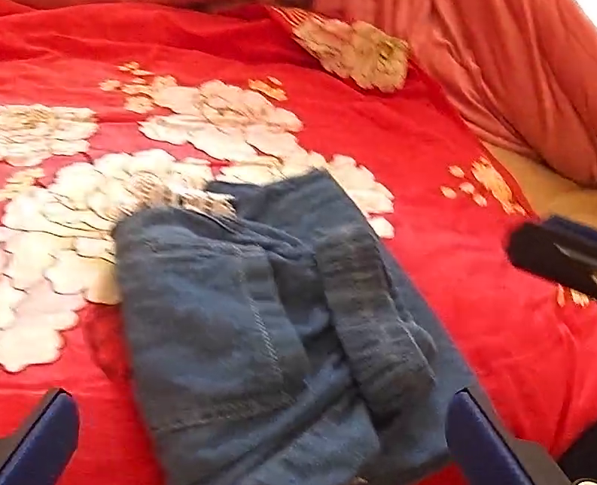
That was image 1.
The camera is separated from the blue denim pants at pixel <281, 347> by 0.199 m.
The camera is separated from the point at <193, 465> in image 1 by 0.166 m.
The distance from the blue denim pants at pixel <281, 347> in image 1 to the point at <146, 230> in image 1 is 0.102 m.
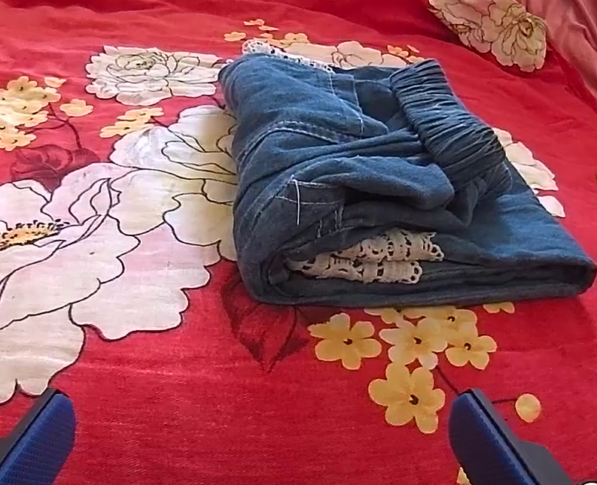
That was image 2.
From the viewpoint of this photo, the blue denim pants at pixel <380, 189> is 0.168 m away.
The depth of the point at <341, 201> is 0.165 m.
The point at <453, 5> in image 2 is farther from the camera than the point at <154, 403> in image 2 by 0.387 m.
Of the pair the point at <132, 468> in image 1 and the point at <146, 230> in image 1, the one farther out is the point at <146, 230> in image 1.
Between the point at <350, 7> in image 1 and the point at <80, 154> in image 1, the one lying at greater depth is the point at <350, 7> in image 1.
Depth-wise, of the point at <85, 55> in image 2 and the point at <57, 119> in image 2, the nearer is the point at <57, 119> in image 2.
